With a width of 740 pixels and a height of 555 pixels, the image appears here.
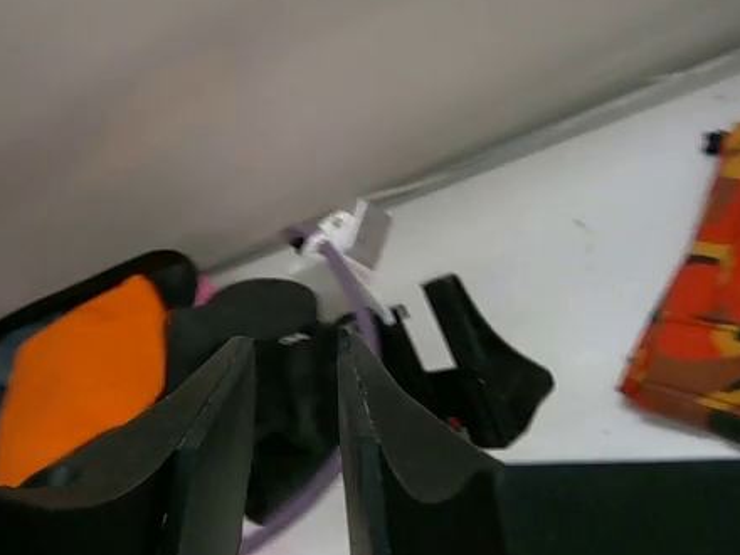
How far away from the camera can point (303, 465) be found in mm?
316

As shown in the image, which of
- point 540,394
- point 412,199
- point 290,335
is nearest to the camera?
point 290,335

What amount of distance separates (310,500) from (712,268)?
13.85 inches

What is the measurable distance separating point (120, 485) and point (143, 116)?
27.71 inches

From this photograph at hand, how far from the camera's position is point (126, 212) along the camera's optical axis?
818 millimetres

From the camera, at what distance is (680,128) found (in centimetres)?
63.4

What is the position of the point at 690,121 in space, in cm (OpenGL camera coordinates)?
(29.6, 14.5, -63.4)

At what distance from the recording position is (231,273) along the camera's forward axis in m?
0.86

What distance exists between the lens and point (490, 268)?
64.6 cm

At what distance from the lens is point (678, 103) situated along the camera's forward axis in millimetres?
654

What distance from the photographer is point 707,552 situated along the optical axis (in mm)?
32

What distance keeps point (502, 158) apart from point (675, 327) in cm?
29.7

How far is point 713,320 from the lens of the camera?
477 millimetres

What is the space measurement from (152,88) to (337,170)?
0.23 metres

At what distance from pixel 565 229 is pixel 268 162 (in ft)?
1.12

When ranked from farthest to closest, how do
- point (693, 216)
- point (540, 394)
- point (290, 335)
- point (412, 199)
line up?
point (412, 199)
point (693, 216)
point (540, 394)
point (290, 335)

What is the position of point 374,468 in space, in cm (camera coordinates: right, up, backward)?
(0.0, -2.2, -7.8)

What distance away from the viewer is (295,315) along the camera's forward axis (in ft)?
0.95

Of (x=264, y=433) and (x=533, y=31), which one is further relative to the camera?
(x=533, y=31)

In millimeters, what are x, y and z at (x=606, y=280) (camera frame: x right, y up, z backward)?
(199, -2, -578)

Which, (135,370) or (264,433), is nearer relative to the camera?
(264,433)

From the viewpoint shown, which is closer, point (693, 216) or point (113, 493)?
point (113, 493)

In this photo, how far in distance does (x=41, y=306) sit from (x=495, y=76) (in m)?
0.61
